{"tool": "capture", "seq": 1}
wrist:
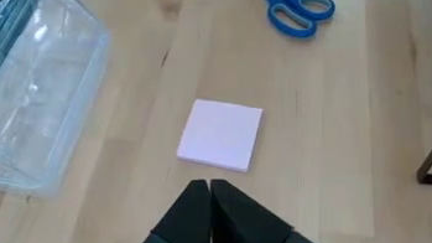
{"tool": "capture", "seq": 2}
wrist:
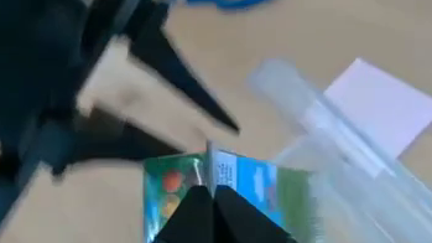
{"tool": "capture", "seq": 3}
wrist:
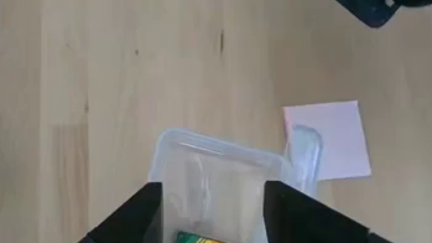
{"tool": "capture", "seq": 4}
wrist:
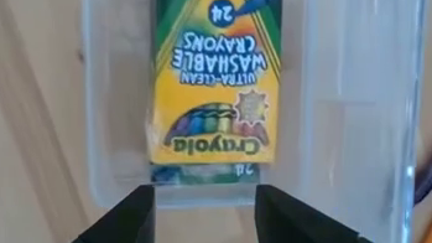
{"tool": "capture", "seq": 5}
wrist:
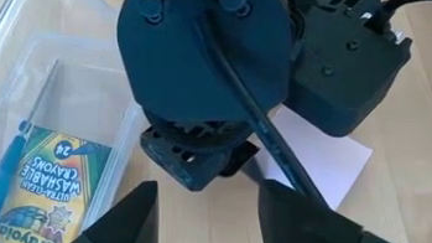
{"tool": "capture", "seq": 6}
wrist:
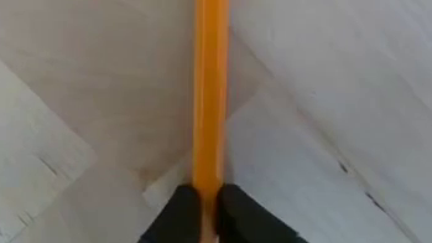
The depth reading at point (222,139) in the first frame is 0.44m.
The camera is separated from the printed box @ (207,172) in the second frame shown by 0.12m.
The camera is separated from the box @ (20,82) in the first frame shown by 0.39m.
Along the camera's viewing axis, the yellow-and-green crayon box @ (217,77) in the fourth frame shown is 0.23m out.
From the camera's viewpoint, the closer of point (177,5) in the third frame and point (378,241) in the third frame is point (378,241) in the third frame.
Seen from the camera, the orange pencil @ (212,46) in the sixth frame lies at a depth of 0.09m.
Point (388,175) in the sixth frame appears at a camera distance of 0.11m.
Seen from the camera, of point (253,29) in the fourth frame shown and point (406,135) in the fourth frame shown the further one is point (406,135) in the fourth frame shown.
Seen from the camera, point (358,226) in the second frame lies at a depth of 0.30m.
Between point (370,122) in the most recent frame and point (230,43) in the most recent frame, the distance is 0.04m.
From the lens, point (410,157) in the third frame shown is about 0.43m away.
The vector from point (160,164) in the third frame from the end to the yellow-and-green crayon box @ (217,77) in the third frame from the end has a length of 0.06m.
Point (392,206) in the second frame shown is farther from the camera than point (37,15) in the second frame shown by 0.18m.
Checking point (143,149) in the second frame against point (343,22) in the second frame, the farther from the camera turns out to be point (343,22) in the second frame.
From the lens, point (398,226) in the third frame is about 0.41m away.
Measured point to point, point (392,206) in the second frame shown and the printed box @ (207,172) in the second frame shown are 0.22m apart.
